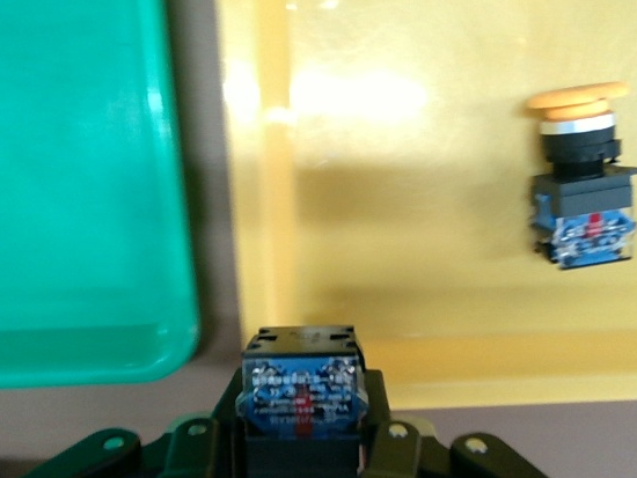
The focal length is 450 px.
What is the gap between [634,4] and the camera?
19.4 centimetres

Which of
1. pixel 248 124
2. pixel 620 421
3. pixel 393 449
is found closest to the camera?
pixel 393 449

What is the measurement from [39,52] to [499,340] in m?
0.26

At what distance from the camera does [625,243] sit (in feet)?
0.62

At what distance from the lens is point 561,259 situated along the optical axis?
193 mm

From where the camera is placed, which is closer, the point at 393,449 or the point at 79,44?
the point at 393,449

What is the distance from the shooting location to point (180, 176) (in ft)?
0.65

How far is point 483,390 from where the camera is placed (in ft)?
0.70

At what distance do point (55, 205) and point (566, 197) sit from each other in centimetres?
23.9

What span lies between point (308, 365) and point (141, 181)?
143 millimetres

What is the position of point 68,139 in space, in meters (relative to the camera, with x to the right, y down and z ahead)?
(-0.118, -0.047, 0.217)

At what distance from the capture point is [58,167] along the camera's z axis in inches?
8.67

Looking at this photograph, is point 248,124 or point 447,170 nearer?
point 248,124

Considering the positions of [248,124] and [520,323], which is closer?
[248,124]

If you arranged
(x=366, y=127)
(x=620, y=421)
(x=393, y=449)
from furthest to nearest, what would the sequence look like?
(x=620, y=421) > (x=366, y=127) > (x=393, y=449)

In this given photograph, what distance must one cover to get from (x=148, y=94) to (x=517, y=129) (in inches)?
6.59

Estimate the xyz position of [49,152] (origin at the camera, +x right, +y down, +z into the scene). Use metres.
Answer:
(-0.128, -0.042, 0.219)

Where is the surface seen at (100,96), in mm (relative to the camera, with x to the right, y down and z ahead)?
(-102, -67, 212)

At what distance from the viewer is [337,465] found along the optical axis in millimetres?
119

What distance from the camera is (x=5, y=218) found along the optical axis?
0.23m

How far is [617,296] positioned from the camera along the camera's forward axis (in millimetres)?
224

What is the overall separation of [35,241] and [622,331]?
0.30m

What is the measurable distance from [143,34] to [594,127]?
192 mm
